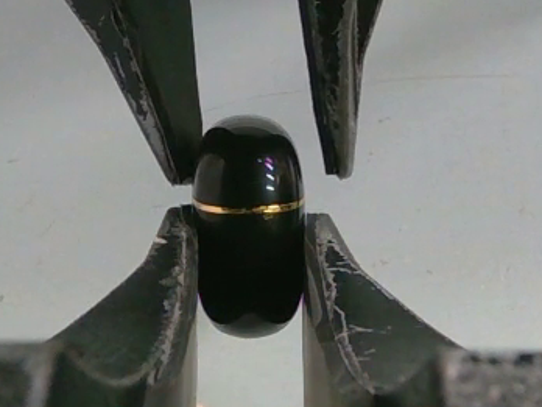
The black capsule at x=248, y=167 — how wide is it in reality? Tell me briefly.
About 0.021 metres.
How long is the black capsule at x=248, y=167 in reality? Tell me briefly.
Best guess, 0.044 metres.
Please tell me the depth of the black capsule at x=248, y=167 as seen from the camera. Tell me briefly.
About 0.131 metres.
